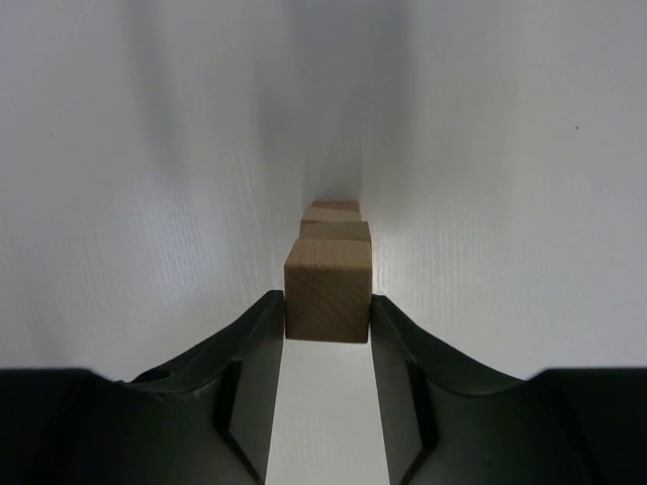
What depth does the camera see the spot at 483,469 at? Give it in cm. Estimated at 4.9 cm.
Order the spot at 299,308 and the spot at 394,234 by distance to the camera: which is closest? The spot at 299,308 is nearer.
Please tell me the depth of the spot at 418,95 as seen from the camera. Give it in cm. Somewhere near 22.5 cm.
Using depth, how far is the spot at 241,158 from the spot at 625,229? Give it in cm. Somewhere around 23.9 cm.
Where along the depth axis is the spot at 342,140, counting from the camera? Give it in cm. The camera is 23.4 cm from the spot at 342,140.
How far from the camera would you say the spot at 241,158 is? Give it in cm. Its depth is about 23.9 cm.
Estimate, in the real 3D scene, the distance from the spot at 299,308 to the spot at 394,234. Give it in cm. Roughly 12.3 cm.
